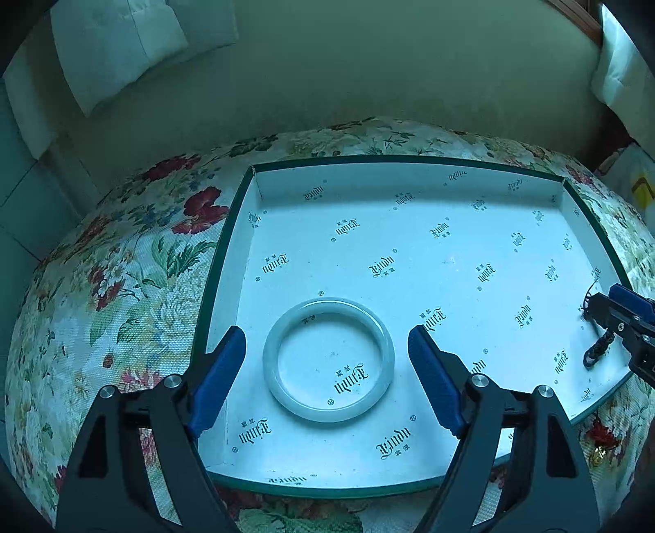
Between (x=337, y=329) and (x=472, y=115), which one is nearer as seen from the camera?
(x=337, y=329)

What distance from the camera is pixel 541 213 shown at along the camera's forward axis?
0.614 ft

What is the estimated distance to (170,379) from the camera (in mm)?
70

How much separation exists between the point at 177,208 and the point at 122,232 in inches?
3.24

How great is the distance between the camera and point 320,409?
110 millimetres

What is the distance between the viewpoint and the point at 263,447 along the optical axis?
0.103 m

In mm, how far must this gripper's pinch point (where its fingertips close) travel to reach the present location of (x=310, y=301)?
21

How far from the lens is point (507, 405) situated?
60mm

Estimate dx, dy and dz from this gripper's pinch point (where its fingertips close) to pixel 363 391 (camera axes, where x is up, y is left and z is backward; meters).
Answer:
(-0.031, -0.019, 0.012)

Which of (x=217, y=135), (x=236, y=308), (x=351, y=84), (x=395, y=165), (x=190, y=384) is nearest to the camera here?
(x=190, y=384)

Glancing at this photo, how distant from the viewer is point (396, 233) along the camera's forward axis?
180 mm

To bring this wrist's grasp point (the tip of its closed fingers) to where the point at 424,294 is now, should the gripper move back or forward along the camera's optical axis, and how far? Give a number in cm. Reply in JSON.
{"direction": "forward", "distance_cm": 1.9}

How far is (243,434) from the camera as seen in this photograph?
0.107m

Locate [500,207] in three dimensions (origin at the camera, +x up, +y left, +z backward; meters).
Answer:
(0.054, -0.165, -0.193)

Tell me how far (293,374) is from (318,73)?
0.399 meters

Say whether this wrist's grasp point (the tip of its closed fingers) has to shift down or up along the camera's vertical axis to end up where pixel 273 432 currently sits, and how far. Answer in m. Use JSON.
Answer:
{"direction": "down", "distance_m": 0.052}

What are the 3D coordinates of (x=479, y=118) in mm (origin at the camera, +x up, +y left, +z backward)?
(286, -299, -365)

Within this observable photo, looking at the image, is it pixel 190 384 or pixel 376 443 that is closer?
pixel 190 384

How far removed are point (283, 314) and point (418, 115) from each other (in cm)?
42.0

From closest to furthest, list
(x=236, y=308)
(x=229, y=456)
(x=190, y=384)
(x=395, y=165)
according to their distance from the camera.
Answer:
1. (x=190, y=384)
2. (x=229, y=456)
3. (x=236, y=308)
4. (x=395, y=165)

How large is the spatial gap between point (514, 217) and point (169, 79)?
50.6cm

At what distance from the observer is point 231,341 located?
0.330ft

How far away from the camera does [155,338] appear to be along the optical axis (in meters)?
0.143

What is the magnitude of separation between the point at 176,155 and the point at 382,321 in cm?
42.7

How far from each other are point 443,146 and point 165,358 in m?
0.352

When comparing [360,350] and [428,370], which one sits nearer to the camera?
[428,370]

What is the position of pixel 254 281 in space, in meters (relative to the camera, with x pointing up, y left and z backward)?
(-0.011, 0.048, -0.164)
